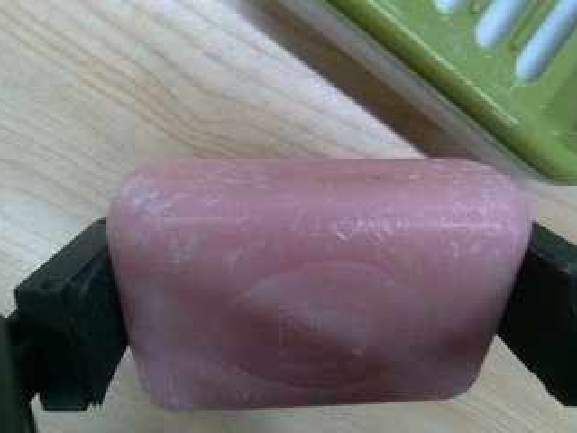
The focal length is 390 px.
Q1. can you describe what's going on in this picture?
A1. a dark gripper has a pink bar of soap held between its two fingers, with a faint oval stamp on the soap's face. below is a pale wood-grain surface, and part of a green and white slotted dish shows in the top right corner.

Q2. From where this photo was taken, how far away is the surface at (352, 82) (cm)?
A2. Approximately 13 centimeters.

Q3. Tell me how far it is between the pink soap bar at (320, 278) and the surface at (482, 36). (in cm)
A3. Approximately 10 centimeters.

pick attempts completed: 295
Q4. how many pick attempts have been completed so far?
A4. 295 pick attempts have been completed.

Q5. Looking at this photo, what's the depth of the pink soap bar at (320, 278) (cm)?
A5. Approximately 6 centimeters.

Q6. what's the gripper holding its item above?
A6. it's holding it above a light wood-grain surface.

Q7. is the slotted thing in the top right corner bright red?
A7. no, it's green with a white base.

